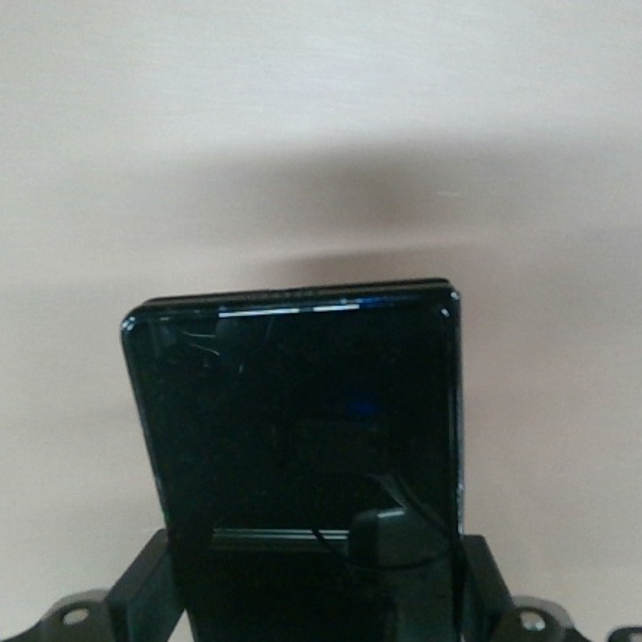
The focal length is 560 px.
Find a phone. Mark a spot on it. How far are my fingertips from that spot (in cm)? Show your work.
Where the fingertips would meet: at (326, 554), depth ~ 16.4 cm
Phone: at (299, 409), depth ~ 12.0 cm
Forward = object depth - fingertip depth = 12.0 - 16.4 = -4.4 cm
Right of the fingertips ~ -0.3 cm
Down from the fingertips ~ -4.7 cm
Total distance = sqrt(forward**2 + right**2 + down**2) = sqrt((-4.4)**2 + (-0.3)**2 + (-4.7)**2) = 6.4 cm
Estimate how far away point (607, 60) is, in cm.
18.9
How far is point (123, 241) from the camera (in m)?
0.216
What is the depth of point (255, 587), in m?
0.135
